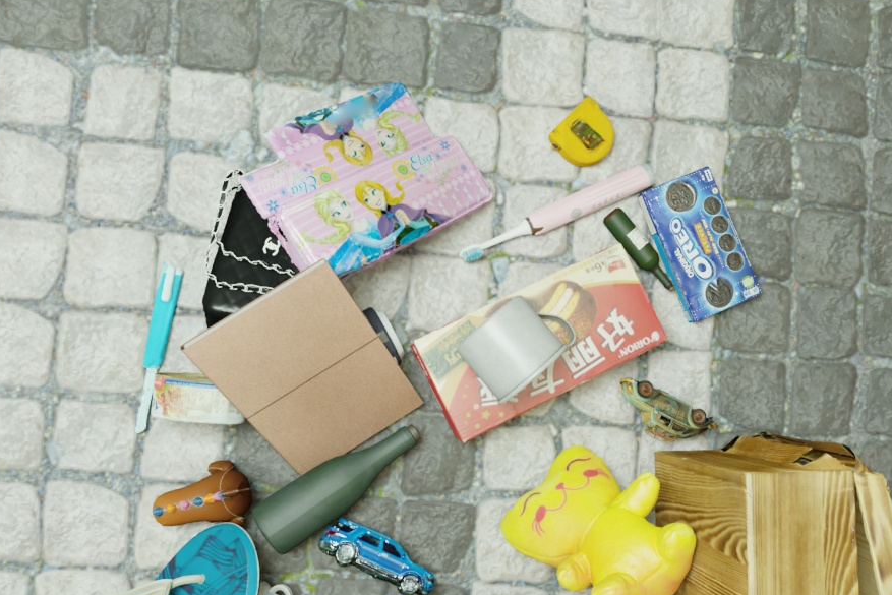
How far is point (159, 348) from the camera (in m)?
0.90
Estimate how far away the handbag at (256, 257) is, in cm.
86.5
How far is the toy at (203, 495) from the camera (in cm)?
86.8
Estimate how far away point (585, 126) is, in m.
0.97
